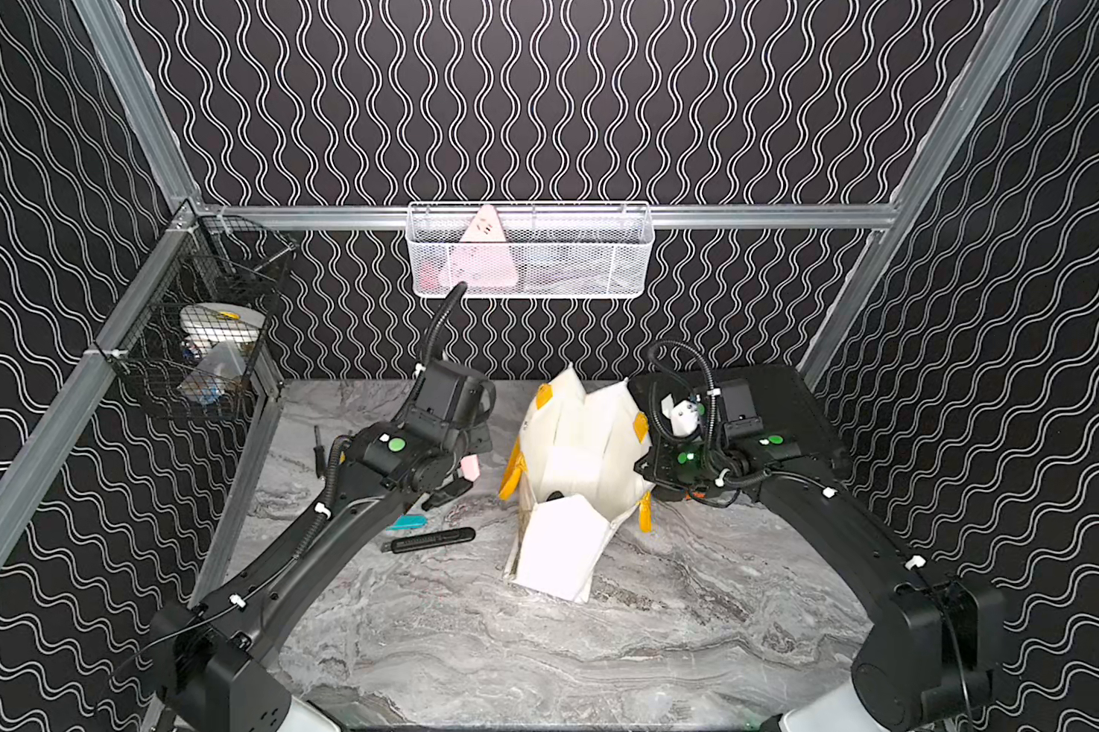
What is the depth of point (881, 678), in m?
0.47
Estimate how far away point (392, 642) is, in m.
0.88
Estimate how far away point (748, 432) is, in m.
0.67
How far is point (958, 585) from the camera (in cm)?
45.3
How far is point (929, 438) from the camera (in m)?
0.88
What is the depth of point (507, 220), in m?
0.93
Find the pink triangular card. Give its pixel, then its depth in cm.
(476, 259), 88.1 cm
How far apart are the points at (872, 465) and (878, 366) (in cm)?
18.3
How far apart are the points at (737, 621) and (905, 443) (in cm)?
41.6
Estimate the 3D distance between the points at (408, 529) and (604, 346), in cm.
56.8
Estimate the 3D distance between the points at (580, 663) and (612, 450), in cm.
40.0
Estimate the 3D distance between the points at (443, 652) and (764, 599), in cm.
53.4
